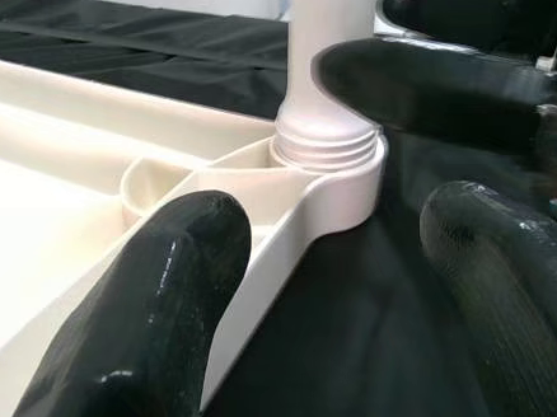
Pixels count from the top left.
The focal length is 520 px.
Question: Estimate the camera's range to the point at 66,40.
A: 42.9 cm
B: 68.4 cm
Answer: A

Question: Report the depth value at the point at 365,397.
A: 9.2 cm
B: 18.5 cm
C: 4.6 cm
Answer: B

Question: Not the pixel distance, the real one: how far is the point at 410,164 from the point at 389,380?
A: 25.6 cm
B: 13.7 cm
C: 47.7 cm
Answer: B

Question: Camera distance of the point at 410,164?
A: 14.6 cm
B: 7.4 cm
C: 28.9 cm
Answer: C

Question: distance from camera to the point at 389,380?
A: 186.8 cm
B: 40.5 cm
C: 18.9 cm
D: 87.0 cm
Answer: C

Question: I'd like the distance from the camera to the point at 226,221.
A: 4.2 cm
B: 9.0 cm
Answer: B

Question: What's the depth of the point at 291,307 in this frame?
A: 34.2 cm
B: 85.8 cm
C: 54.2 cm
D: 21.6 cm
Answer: D

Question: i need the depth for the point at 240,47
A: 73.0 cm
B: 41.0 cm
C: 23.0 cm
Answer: B

